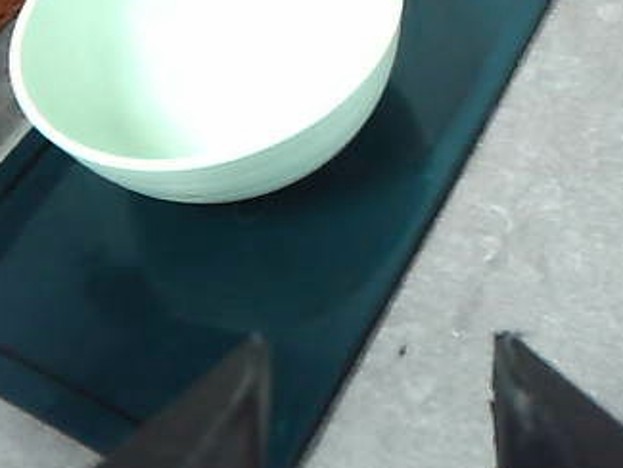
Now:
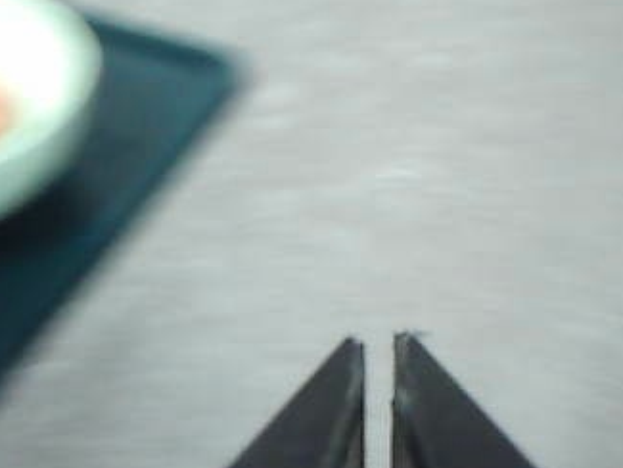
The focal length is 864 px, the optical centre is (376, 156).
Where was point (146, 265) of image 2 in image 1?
[497, 204]
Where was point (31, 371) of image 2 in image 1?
[390, 334]
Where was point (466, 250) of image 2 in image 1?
out of view
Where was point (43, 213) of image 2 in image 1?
[378, 141]
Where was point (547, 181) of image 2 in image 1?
out of view
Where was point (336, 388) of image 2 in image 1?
on the gripper
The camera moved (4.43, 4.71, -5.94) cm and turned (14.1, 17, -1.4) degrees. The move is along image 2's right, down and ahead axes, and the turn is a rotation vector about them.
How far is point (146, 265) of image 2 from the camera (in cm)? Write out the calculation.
Same point in image 1: (497, 204)
Lens distortion: small
Without the rotation = (497, 204) rotated by (-14.1, -17, 1.4) degrees = (233, 427)
Disparity in y = 427 - 265 = 162 px
Pixels from centre = 427 - 156 = 271 px
Depth = (focal length · move down - pixels from centre · move ahead) / disparity = (864 · 4.71 - 271 · (-5.94)) / 162 = (4069.44 - (-1609.74)) / 162 = 5679.18 / 162 = 35.1 cm
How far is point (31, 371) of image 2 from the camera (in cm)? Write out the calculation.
Same point in image 1: (390, 334)
Lens distortion: small
Without the rotation = (390, 334) rotated by (-14.1, -17, 1.4) degrees = (107, 585)
Disparity in y = 585 - 371 = 214 px
Pixels from centre = 585 - 156 = 429 px
Depth = (focal length · move down - pixels from centre · move ahead) / disparity = (864 · 4.71 - 429 · (-5.94)) / 214 = (4069.44 - (-2548.26)) / 214 = 6617.7 / 214 = 30.9 cm
